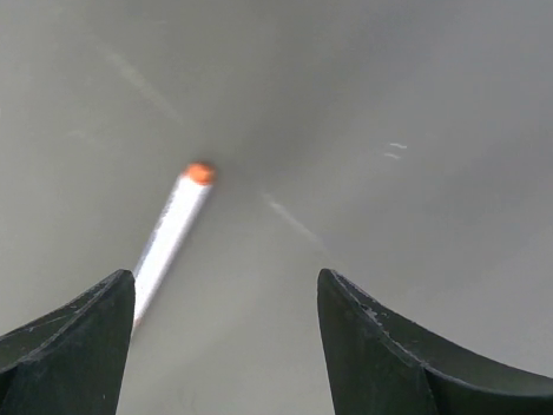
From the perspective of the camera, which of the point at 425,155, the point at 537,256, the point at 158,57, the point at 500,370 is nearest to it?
the point at 500,370

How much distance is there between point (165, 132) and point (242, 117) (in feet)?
0.12

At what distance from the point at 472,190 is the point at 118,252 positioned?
180 mm

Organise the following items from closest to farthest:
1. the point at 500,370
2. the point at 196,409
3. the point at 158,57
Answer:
the point at 500,370 < the point at 158,57 < the point at 196,409

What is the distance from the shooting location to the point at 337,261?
9.55 inches

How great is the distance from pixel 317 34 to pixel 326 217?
3.37 inches

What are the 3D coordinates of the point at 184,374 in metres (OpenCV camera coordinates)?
(-0.054, 0.098, 0.265)

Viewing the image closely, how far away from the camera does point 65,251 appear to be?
234 mm

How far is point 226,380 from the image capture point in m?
0.27

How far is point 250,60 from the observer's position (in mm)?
205

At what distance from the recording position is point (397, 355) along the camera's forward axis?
0.08 metres

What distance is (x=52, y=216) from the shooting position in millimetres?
227

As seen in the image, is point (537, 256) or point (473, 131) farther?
point (537, 256)

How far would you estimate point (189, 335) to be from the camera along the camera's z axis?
10.05 inches

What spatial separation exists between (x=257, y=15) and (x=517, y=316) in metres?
0.21

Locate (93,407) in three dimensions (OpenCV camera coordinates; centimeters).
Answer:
(-4.1, 4.5, 10.0)

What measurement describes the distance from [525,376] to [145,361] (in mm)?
228

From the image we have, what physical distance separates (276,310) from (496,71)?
0.16 metres

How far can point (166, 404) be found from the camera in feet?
0.89

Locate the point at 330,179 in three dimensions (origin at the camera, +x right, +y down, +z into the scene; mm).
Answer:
(26, -13, 227)

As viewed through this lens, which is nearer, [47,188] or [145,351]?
[47,188]

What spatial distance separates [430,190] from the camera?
0.758 ft
